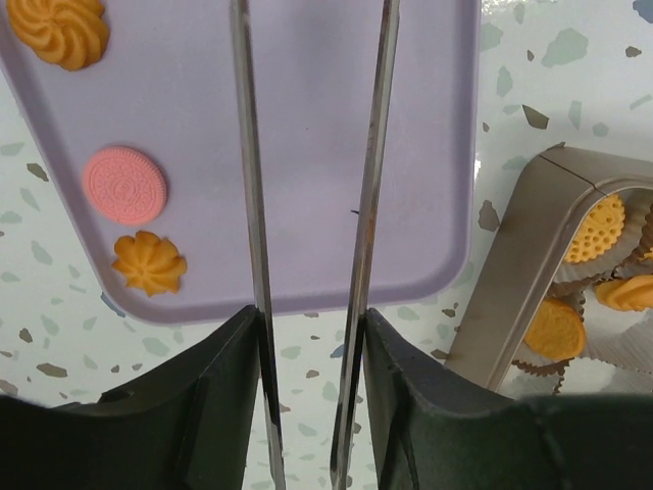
Holding the pink round still, which way must the gripper be shifted, right or left as the camera sees it, to end up at the pink round?

Left

If you index the photo as a matrix with rows counted from the top, does the pink round sit in a later row than the orange swirl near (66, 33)?

Yes

Does the part of the lilac tray near (157, 97) lie within pixel columns 0 to width / 2?

Yes

